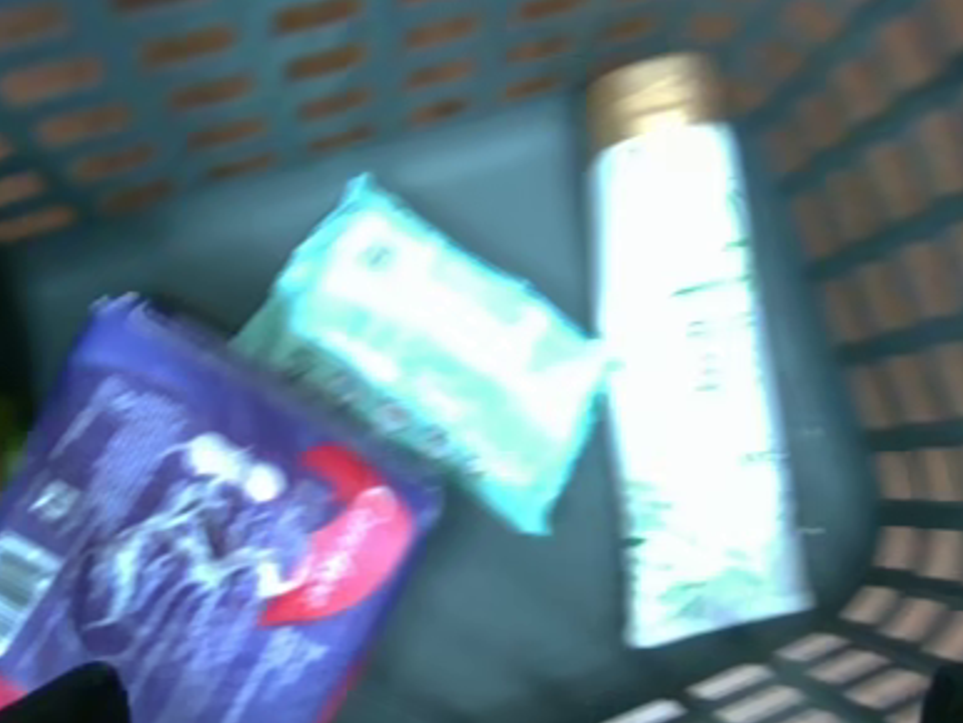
> Would a block dropped immediately to the image-right of the teal wipes packet @ <410, 335> crowd the space between the teal wipes packet @ <410, 335> and the gold cap @ <659, 93>?
Yes.
> If this photo were rotated 90 degrees counterclockwise, would the teal wipes packet @ <410, 335> end up below or above the gold cap @ <659, 93>?
Below.
> A scanner reads this picture one horizontal line at a time, beginning with the top line. Which of the gold cap @ <659, 93> or the pantene tube @ <702, 459> does it reach first?
The gold cap.
> Counting everything to the gripper's left as seen by the camera, is the pantene tube @ <702, 459> one of the things counted?
No.
> If you index the photo as a matrix with rows counted from the top, does the teal wipes packet @ <410, 335> sit in an earlier row than the gold cap @ <659, 93>?
No.
> Of the gripper's left or right sides in the wrist camera view, which one lacks the pantene tube @ <702, 459>?
Left.
